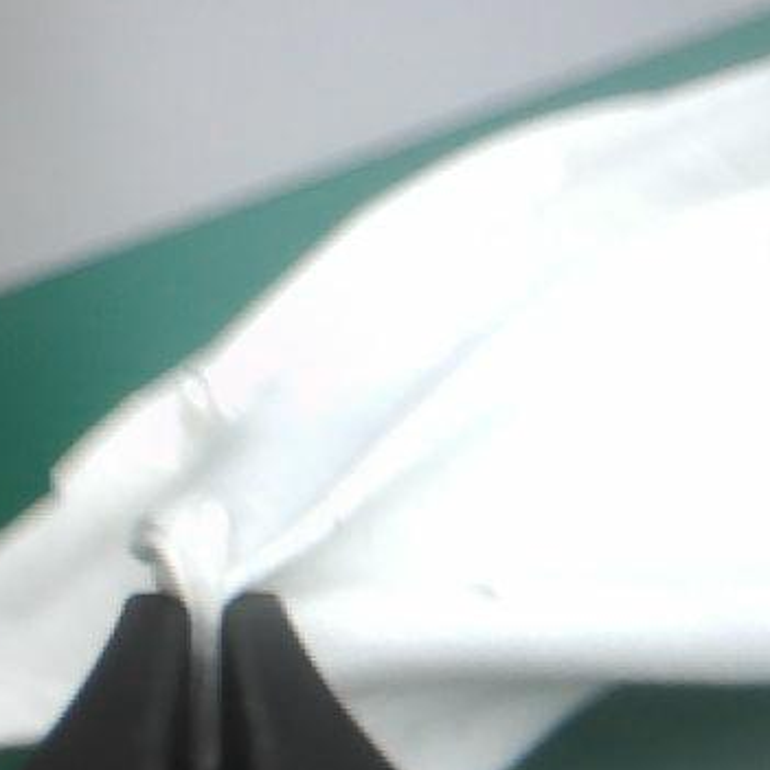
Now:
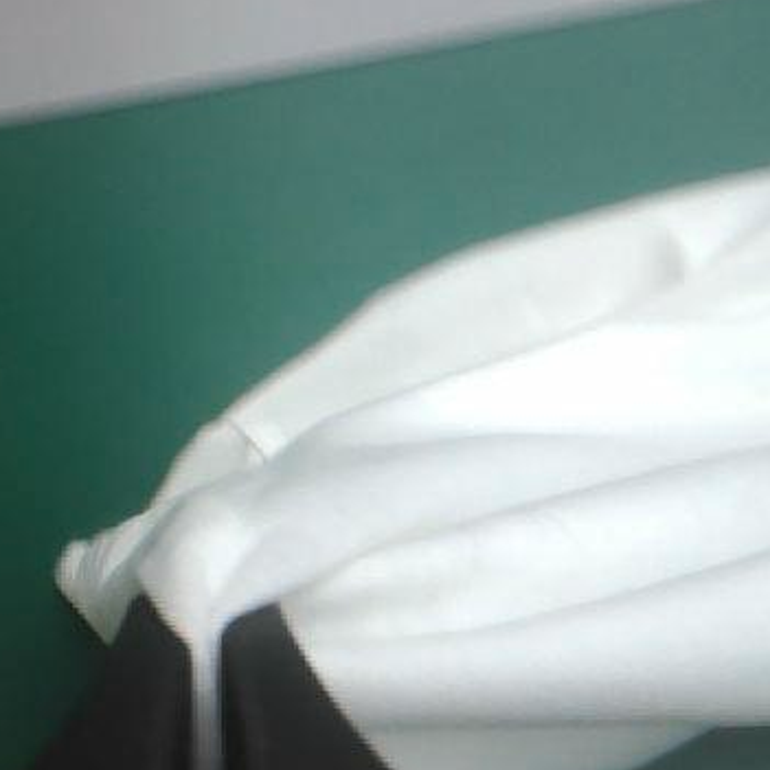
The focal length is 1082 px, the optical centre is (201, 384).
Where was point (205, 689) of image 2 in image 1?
moved
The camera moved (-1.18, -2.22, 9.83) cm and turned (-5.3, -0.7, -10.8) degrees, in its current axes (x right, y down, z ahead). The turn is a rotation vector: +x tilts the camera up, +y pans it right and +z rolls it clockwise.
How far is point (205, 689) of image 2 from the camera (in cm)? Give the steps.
Same point in image 1: it moved, so can't triangulate
Depth by eye ≈ 10.5 cm
